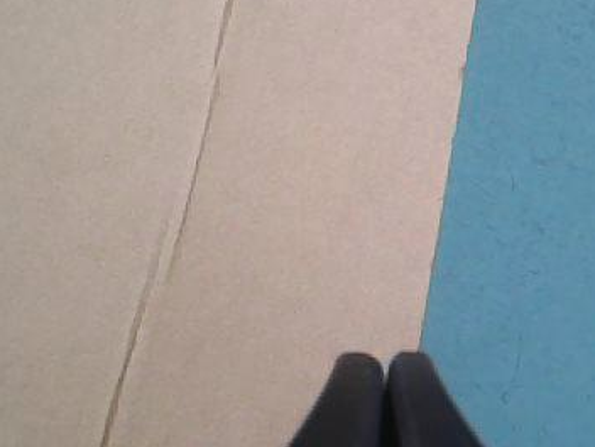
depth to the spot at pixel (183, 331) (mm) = 308
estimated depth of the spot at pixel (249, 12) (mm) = 344
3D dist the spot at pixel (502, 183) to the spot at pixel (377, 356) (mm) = 87
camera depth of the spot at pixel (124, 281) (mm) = 311
